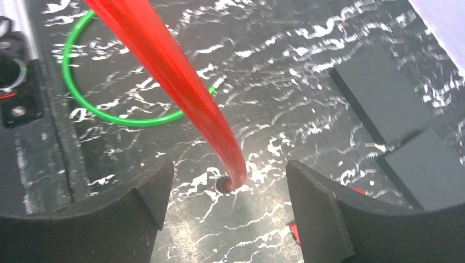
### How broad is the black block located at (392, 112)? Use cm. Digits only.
10.7

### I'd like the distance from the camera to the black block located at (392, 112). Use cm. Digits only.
39.9

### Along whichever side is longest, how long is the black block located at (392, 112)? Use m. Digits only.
0.169

